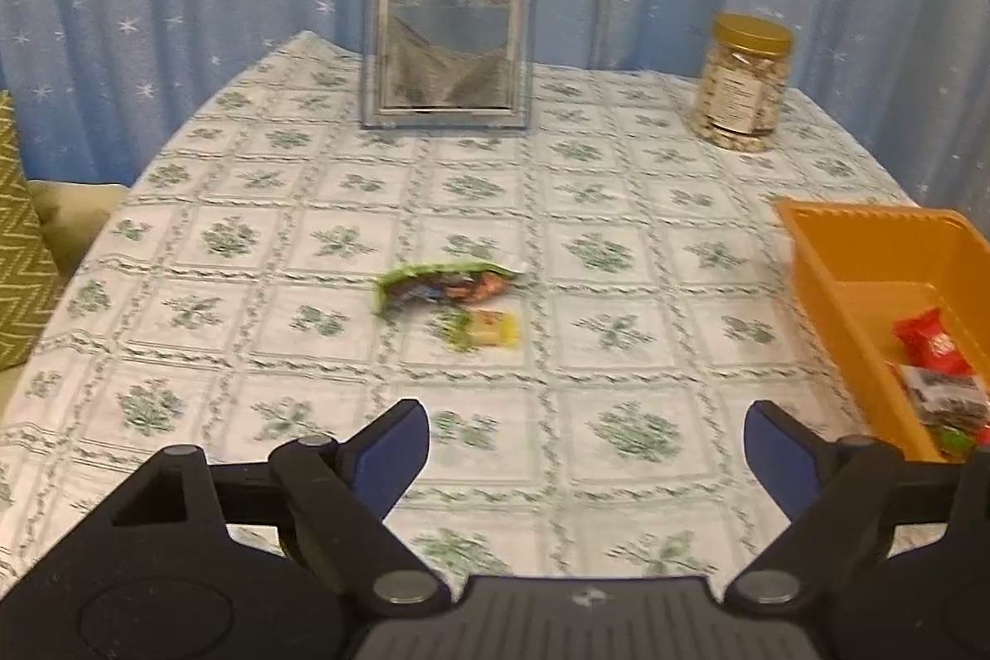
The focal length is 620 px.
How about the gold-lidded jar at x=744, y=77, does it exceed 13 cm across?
no
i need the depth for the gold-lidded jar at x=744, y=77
64.2 cm
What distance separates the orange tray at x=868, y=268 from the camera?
50.2 cm
